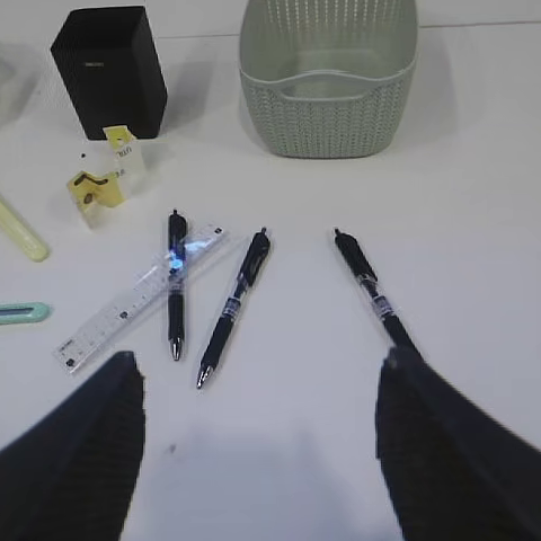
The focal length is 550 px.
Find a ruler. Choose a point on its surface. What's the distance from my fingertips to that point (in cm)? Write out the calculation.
Where the fingertips would meet: pixel (256, 365), depth ~ 12.1 cm
Ruler: pixel (127, 304), depth ~ 43.0 cm
Ahead = object depth - fingertip depth = 43.0 - 12.1 = 30.9 cm
Right of the fingertips ~ -10.2 cm
Down from the fingertips ~ 1.8 cm
Total distance = sqrt(ahead**2 + right**2 + down**2) = sqrt(30.9**2 + (-10.2)**2 + 1.8**2) = 32.6 cm
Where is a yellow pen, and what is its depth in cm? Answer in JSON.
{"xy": [9, 222], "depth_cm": 49.4}
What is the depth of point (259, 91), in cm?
45.8
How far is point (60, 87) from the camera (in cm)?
63.4
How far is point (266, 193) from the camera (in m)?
0.50
